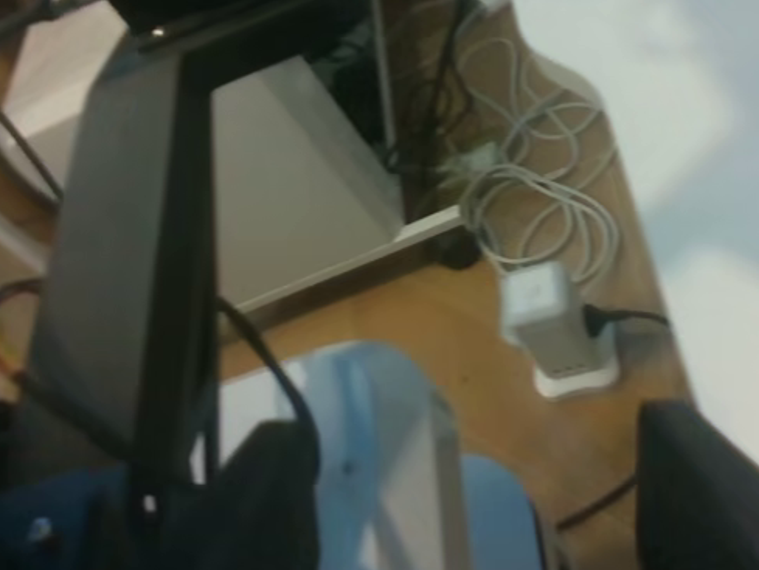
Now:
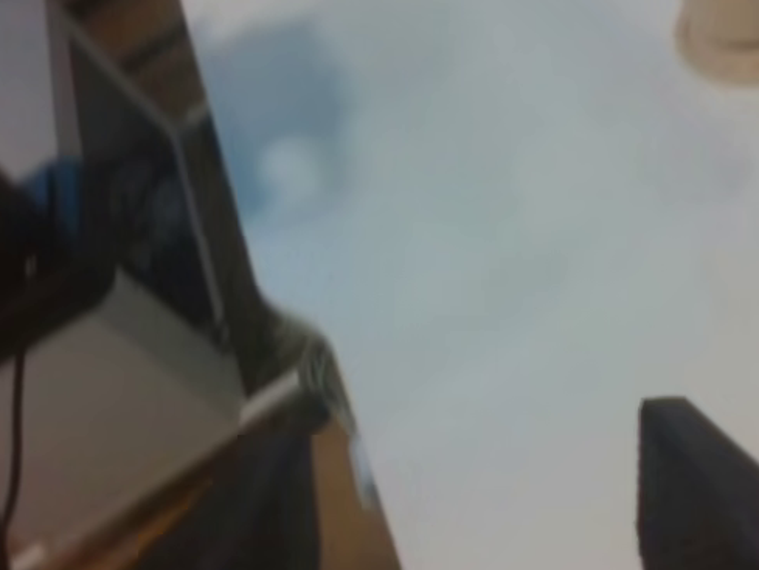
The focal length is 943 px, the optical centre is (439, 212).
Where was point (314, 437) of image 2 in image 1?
[459, 272]
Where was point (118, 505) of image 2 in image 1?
[268, 296]
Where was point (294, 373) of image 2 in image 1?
[454, 207]
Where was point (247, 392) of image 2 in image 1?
[406, 218]
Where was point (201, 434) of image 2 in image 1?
[357, 246]
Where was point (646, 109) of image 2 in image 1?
out of view
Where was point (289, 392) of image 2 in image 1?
[448, 222]
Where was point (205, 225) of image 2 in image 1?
[389, 53]
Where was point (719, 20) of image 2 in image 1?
out of view
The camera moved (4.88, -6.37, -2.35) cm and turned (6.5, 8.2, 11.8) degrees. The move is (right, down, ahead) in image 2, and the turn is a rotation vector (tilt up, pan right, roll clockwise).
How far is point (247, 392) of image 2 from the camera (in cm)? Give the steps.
Same point in image 1: (406, 218)
Lens distortion: small
With the camera's turn undone = (406, 218) rotated by (-6.5, -8.2, -11.8) degrees = (282, 347)
Disparity in y = 347 - 392 = -45 px
Pixels from centre = 347 - 212 = 135 px
Depth = (focal length * move down - pixels from centre * move ahead) / disparity = (943 * (-6.37) - 135 * (-2.35)) / (-45) = (-6006.91 - (-317.25)) / (-45) = -5689.66 / (-45) = 126.4 cm
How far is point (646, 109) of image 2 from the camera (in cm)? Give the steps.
Same point in image 1: out of view, so can't triangulate
Depth ~ 38.5 cm
